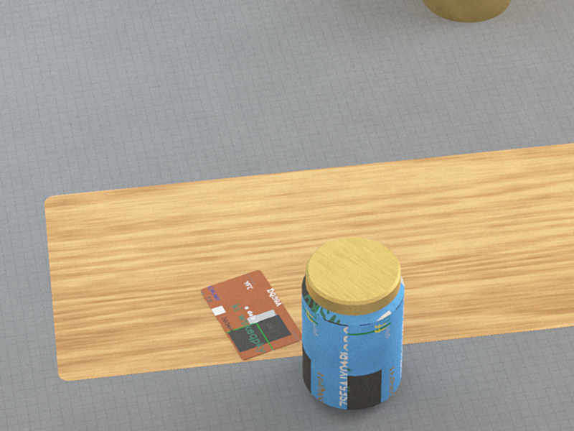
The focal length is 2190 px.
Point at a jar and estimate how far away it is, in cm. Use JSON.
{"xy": [352, 323], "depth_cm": 161.0}
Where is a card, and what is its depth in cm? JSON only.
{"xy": [252, 314], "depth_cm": 175.5}
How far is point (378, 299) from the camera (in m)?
1.603
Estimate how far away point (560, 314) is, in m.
1.752
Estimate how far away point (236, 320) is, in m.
1.751
